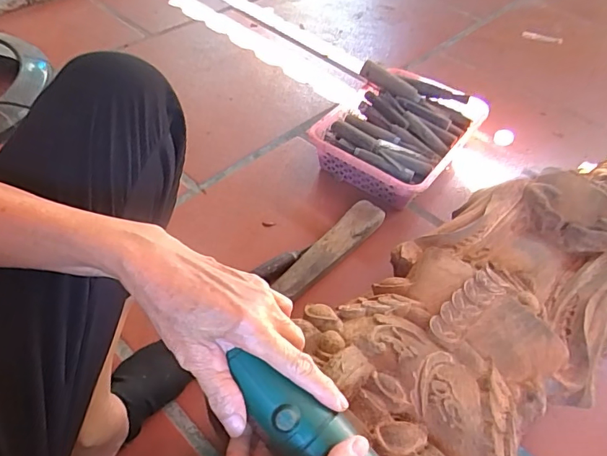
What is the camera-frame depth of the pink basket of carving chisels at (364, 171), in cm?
89.3
